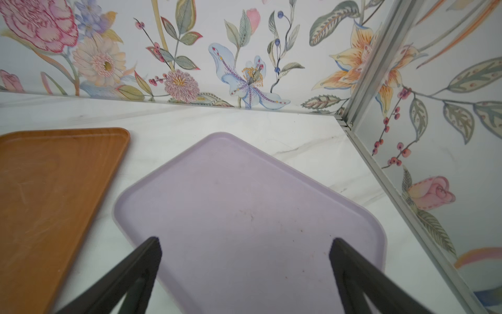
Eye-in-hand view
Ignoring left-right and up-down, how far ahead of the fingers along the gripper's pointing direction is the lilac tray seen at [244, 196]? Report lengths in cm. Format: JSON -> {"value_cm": 14.3}
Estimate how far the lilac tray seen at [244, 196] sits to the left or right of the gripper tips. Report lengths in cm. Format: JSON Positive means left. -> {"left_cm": 0.3}
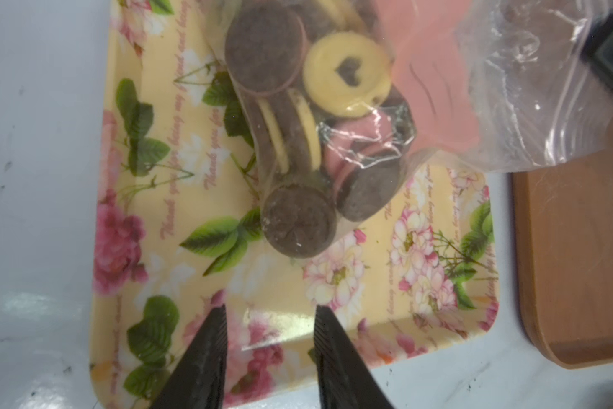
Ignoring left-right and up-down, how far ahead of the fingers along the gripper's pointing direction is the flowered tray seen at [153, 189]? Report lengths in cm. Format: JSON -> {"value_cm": 3.7}
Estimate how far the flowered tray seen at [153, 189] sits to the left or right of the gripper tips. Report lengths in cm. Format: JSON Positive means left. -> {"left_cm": 4.9}
